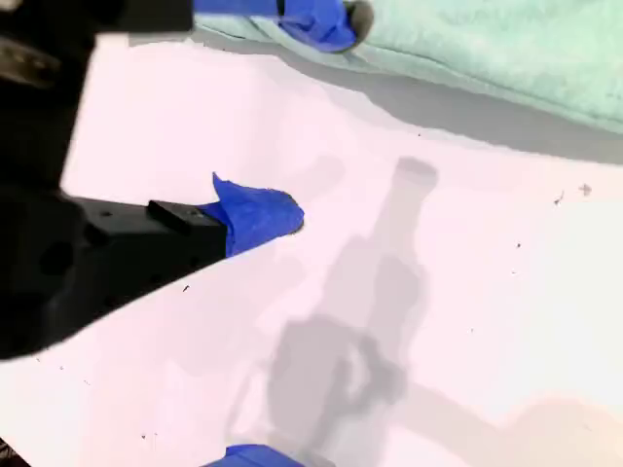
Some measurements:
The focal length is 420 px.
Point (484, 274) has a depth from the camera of 14.1 cm.
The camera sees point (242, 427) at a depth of 17.4 cm.
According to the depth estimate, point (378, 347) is 15.3 cm from the camera.
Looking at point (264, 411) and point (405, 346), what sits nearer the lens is point (405, 346).
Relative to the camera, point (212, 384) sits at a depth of 18.8 cm.
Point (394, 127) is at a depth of 17.7 cm.
